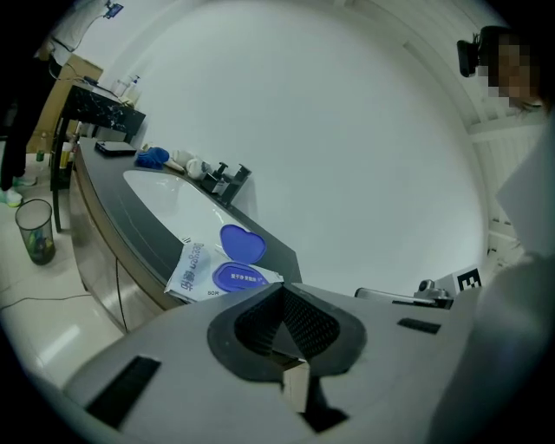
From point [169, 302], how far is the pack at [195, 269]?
6 cm
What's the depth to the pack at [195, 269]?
16 cm
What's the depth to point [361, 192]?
53 cm
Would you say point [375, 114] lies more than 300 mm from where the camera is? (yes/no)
yes
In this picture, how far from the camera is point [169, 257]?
16 cm
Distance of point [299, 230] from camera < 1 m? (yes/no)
yes
